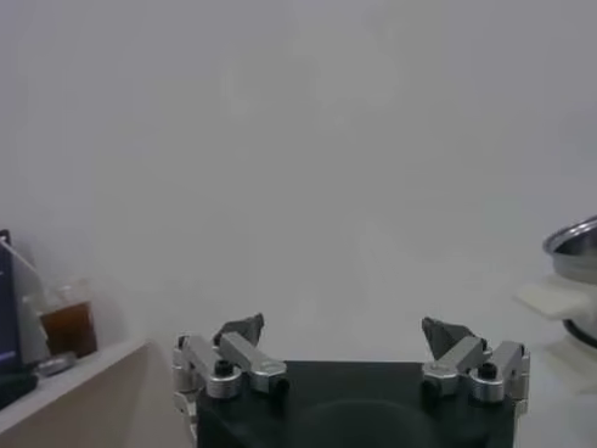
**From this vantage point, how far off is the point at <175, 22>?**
0.694 meters

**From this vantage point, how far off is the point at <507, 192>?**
0.613 meters

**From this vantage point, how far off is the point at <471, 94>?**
0.617 meters

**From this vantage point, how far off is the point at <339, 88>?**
0.651 meters

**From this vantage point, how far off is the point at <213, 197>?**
0.694 meters

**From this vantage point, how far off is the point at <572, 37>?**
0.592 meters

